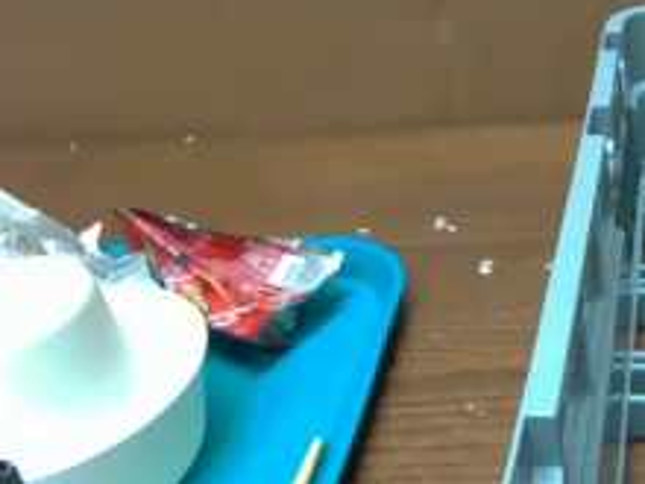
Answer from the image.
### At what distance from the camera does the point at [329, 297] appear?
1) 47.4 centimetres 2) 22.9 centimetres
1) 47.4 centimetres

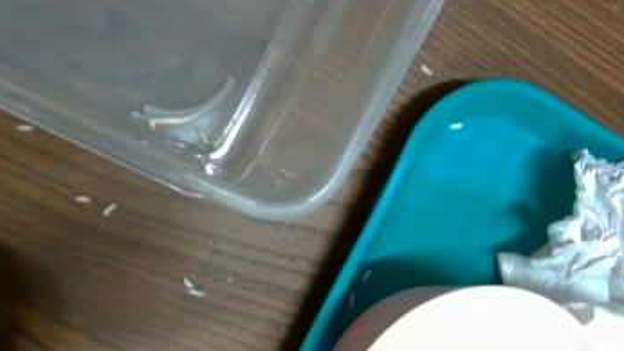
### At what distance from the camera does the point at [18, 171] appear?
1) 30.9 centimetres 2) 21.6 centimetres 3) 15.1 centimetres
2) 21.6 centimetres

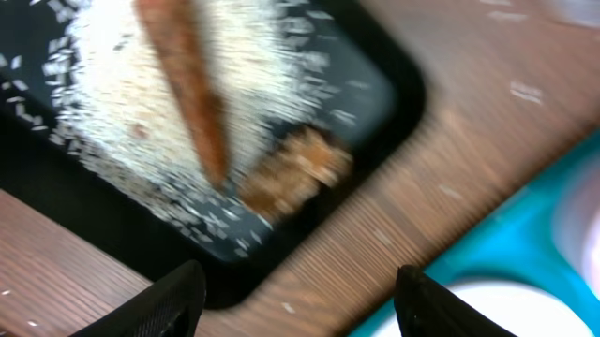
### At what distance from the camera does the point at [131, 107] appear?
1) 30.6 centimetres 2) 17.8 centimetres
2) 17.8 centimetres

